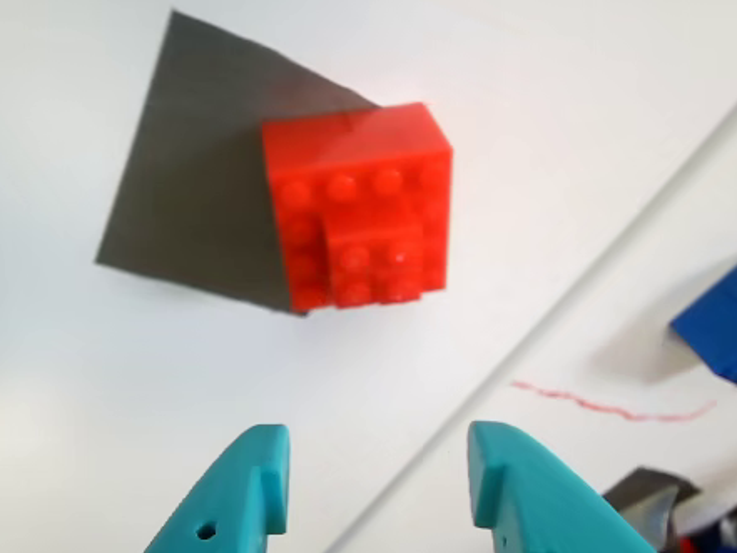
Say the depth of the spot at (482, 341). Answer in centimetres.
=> About 15.0 cm.
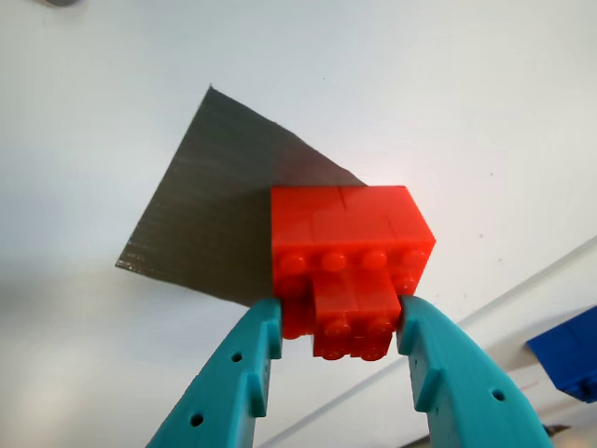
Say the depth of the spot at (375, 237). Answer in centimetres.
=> About 5.7 cm.
